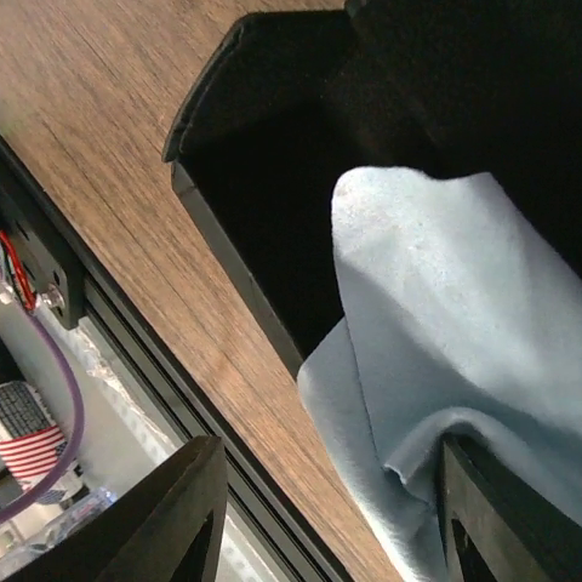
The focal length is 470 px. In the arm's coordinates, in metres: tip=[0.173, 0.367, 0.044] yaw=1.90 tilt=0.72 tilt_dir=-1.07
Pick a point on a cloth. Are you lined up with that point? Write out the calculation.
Cloth: pixel (469, 332)
Where the gripper would land if lowered vertically: (419, 377)
Gap right in the image ≈ 0.016 m
Gap up in the image ≈ 0.032 m
Image right, in the arm's axes = (cos(yaw), sin(yaw)) = (cos(1.90), sin(1.90)) = (-0.323, 0.946)
Image up, in the arm's axes = (-sin(yaw), cos(yaw)) = (-0.946, -0.323)
Move = gap right × image right + gap up × image up = 0.016 × (-0.323, 0.946) + 0.032 × (-0.946, -0.323) = (-0.035, 0.005) m
Goal = tip + move = (0.173, 0.367) + (-0.035, 0.005) = (0.138, 0.372) m
Length of the move = √((-0.035)² + 0.005²) = 0.035 m
Lined up (within 0.02 m)? 0.035 ≥ 0.02, so no
